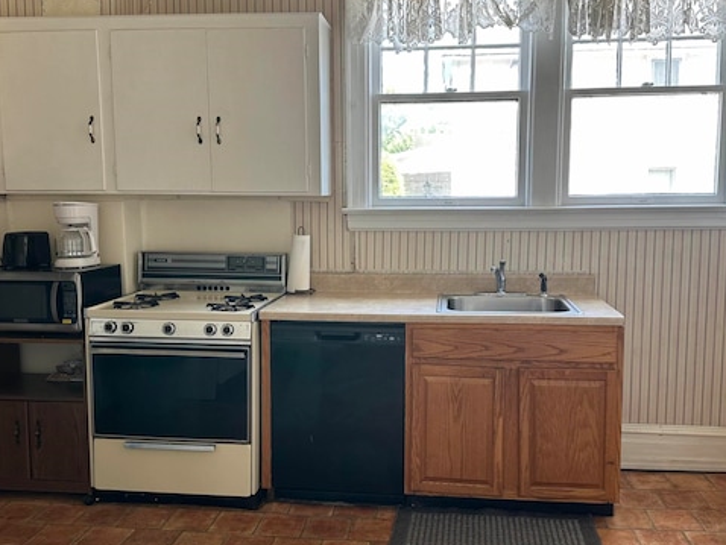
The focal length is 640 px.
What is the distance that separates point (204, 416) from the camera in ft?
9.30

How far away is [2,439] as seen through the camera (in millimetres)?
3031

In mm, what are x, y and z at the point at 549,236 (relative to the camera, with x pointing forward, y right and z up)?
(3202, 939, 184)

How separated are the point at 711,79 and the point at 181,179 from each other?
262 centimetres

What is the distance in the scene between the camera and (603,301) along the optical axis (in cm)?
309

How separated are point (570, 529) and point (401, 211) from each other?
1634 millimetres

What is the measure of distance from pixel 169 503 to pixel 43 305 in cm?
105

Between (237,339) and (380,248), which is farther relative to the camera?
(380,248)

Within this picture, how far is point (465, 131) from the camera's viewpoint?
10.7 ft

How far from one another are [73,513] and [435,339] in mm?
1767

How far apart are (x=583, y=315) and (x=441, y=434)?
788mm

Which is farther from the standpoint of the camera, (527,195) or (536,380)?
(527,195)

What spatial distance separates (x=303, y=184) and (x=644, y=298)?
179 cm

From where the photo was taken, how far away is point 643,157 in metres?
3.16

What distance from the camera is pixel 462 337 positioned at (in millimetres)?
2692

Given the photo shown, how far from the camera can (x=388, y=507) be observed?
2.86 meters

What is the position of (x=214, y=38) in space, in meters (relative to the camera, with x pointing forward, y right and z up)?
(2.99, -0.68, 1.08)

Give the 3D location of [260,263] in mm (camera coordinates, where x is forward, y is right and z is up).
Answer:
(3294, -520, 47)

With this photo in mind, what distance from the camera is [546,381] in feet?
8.71

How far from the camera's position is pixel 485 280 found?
325cm

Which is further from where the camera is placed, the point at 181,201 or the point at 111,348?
the point at 181,201
